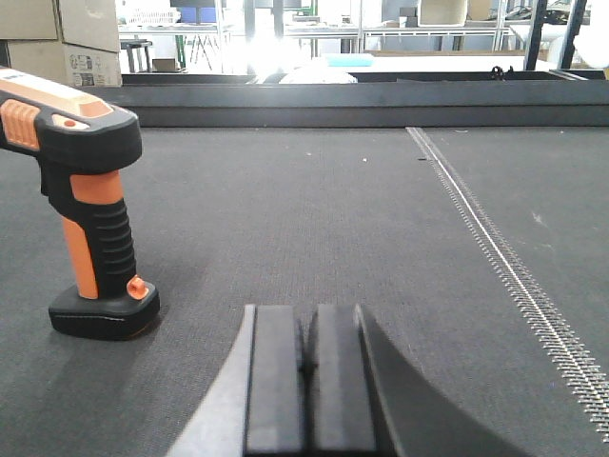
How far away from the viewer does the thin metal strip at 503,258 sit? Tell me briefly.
44.7 centimeters from the camera.
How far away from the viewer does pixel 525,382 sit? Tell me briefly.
30.2 centimeters from the camera.
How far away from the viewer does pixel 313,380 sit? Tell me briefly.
8.8 centimeters from the camera.
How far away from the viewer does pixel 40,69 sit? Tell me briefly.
93.9 centimeters from the camera.
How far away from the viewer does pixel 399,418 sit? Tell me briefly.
7.4 centimeters from the camera.
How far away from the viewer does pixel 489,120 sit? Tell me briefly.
89.4 centimeters from the camera.
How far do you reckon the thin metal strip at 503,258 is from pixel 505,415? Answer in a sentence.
The distance is about 19.7 centimeters.
